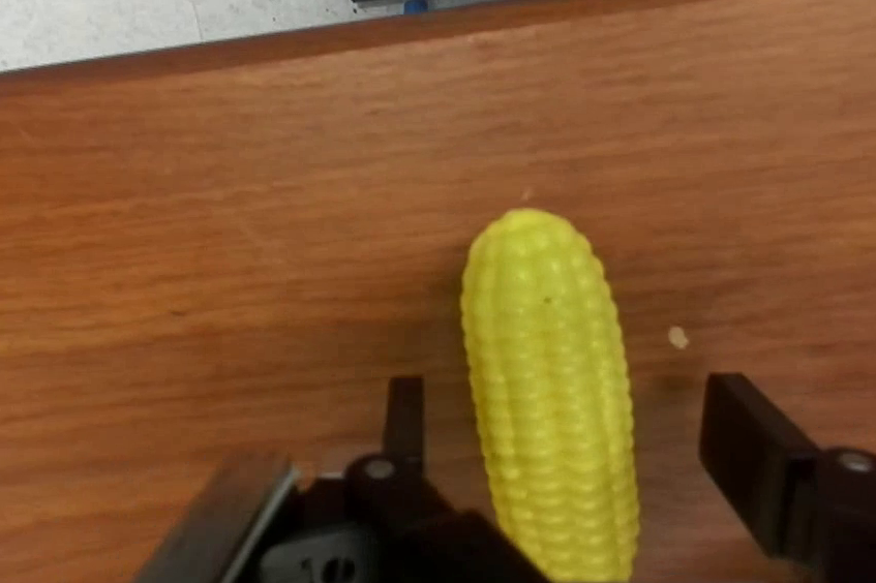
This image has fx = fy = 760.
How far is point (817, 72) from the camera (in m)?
0.170
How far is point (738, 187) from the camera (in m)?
0.177
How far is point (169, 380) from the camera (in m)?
0.195
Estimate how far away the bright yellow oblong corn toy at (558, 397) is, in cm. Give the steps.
True size ≈ 3.6 cm
Edges: (474, 411), (629, 387)
Size in the image = √((629 − 474)² + (411 − 387)²) = 157 px
Distance = focal length × true size / size in the image = 760 × 3.6 / 157 = 17.4 cm
